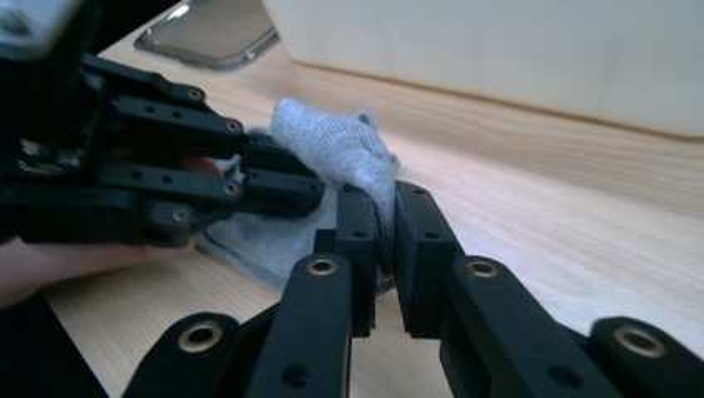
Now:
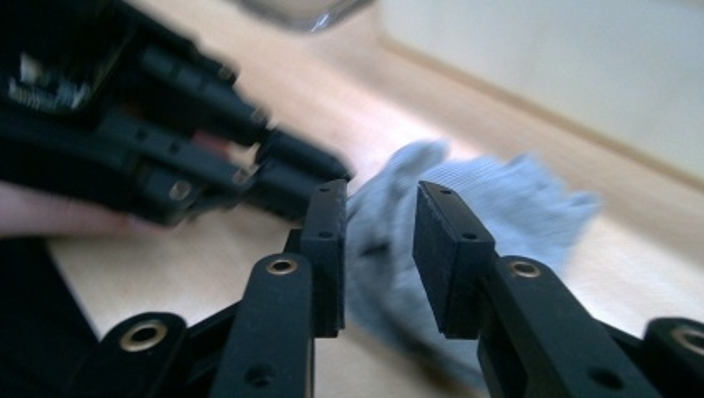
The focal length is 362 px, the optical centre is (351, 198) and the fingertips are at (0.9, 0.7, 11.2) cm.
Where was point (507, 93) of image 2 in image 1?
[385, 78]
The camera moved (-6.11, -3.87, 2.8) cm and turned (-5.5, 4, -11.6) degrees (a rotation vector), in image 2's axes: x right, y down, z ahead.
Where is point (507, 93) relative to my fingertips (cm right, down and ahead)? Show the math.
Match in image 1: (385, 78)
Lens distortion: small
With the camera's turn undone = (385, 78) rotated by (5.5, -4, 11.6) degrees = (388, 46)
Disparity in x = 388 - 507 = -119 px
Pixels from centre = 388 - 351 = 37 px
Depth = (focal length × move right - pixels from centre × move ahead) / disparity = (362 × (-6.11) - 37 × 2.8) / (-119) = (-2211.82 - 103.6) / (-119) = -2315.42 / (-119) = 19.5 cm
Right of the camera = (x - centre x) × depth / focal length = (507 - 351) × 19.5 / 362 = 8.4 cm
Down from the camera = (y - centre y) × depth / focal length = (93 - 198) × 19.5 / 362 = -5.7 cm
From the fingertips = (right, down, depth) - fingertips = (8.4, -5.7, 19.5) - (0.9, 0.7, 11.2) = (7.5, -6.4, 8.3) cm
Would the fingertips close on that exact spot? no
